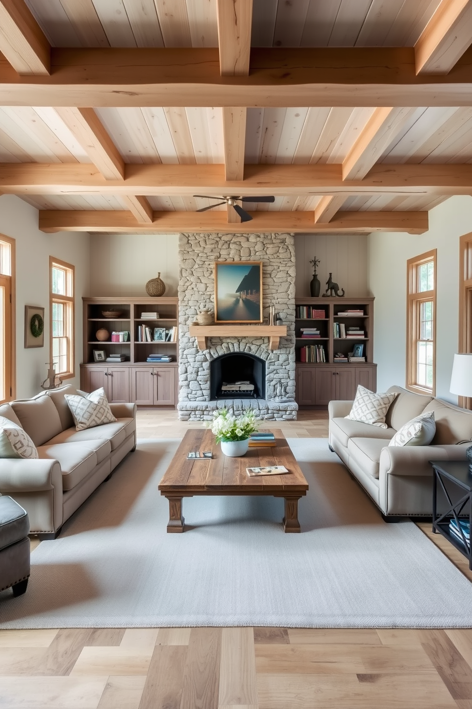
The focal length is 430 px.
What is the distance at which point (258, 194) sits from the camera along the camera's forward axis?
461cm

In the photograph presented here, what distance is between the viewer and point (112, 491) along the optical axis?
3830mm

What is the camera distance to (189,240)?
699 centimetres

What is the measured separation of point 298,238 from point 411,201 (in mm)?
2828

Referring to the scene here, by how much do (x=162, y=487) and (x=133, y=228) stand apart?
3999mm

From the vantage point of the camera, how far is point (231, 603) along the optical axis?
2.20m

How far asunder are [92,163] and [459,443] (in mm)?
4102

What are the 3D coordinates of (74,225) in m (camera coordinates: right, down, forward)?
(-2.15, -1.72, 5.75)

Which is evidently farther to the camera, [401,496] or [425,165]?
[425,165]

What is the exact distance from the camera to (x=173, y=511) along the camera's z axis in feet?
10.0

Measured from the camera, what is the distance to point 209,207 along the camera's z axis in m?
4.37

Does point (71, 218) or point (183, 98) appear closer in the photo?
point (183, 98)

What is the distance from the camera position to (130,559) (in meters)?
2.67

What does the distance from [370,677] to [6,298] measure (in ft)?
16.2

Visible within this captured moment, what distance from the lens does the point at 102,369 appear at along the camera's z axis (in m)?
7.43

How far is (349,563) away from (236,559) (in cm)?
69

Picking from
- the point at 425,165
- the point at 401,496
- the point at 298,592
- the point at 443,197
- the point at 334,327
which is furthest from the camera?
the point at 334,327

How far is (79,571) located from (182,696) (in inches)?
44.7

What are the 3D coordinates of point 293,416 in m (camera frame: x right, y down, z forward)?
(0.91, 0.98, 6.84)

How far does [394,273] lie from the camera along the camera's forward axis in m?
6.68

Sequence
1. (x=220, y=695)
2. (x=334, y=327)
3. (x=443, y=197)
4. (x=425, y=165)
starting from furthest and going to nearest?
(x=334, y=327) → (x=443, y=197) → (x=425, y=165) → (x=220, y=695)

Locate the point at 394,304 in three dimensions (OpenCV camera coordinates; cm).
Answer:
(245, -77, 668)

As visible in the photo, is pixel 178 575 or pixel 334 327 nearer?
pixel 178 575
